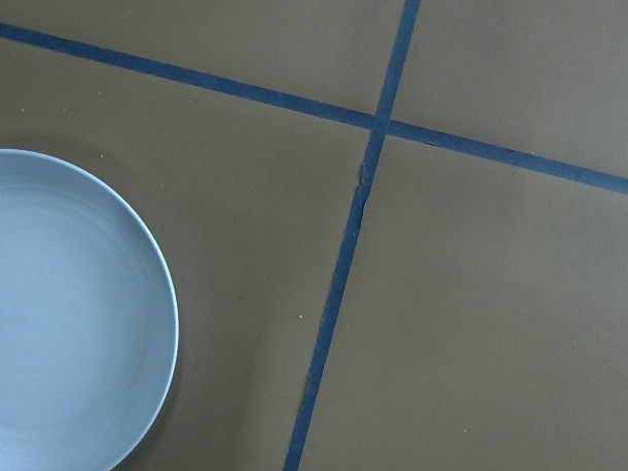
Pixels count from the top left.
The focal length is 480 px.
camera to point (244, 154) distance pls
Point (244, 154) is at a depth of 32.9 cm.

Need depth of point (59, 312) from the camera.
The estimated depth of point (59, 312) from the camera is 33.0 cm.

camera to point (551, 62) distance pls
Looking through the camera, point (551, 62) is about 32.4 cm away.

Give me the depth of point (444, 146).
Point (444, 146) is at a depth of 32.7 cm.

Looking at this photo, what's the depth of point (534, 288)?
The camera sees point (534, 288) at a depth of 32.8 cm.

